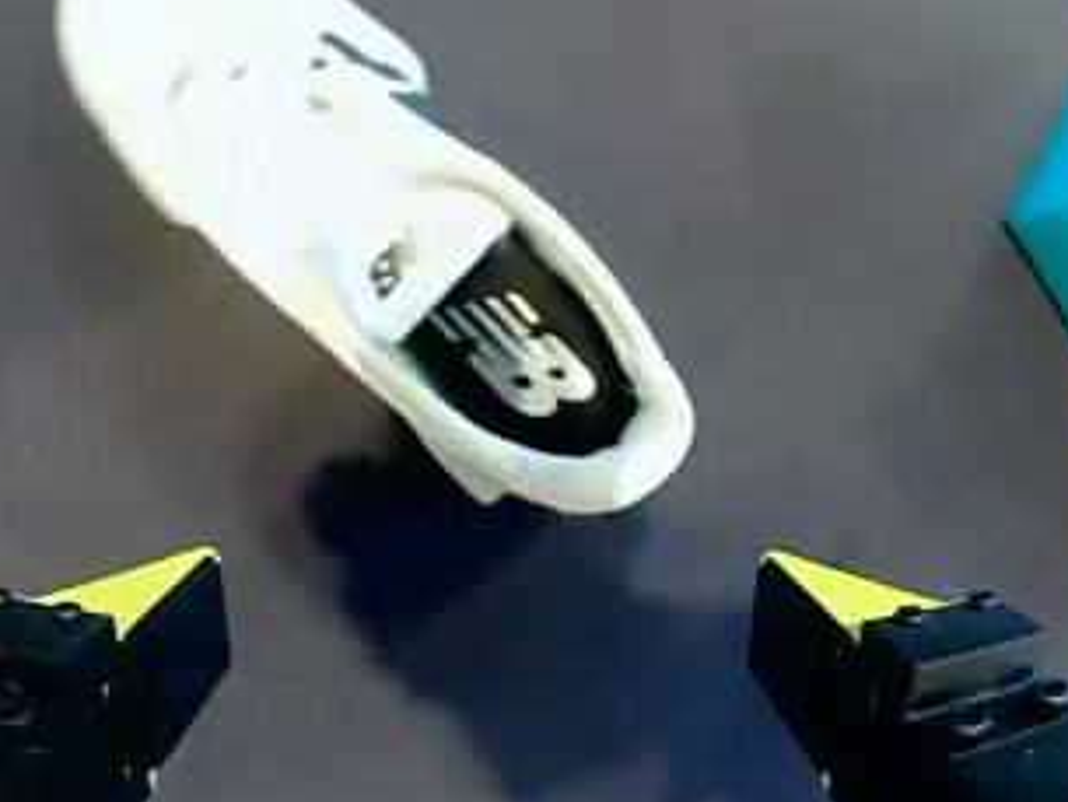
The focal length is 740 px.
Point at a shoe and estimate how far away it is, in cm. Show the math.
Location: (246, 92)
Endpoints: (287, 312), (448, 135)
Apparent size = sqrt((448 - 287)**2 + (312 - 135)**2) = 239 px
Real size ~ 6.9 cm
Distance = focal length * real size / apparent size = 740 * 6.9 / 239 = 21.4 cm
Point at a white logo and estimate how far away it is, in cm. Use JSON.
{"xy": [526, 365], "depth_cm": 26.0}
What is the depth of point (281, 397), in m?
0.291
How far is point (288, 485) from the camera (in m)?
0.290
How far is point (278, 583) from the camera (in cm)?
28.7
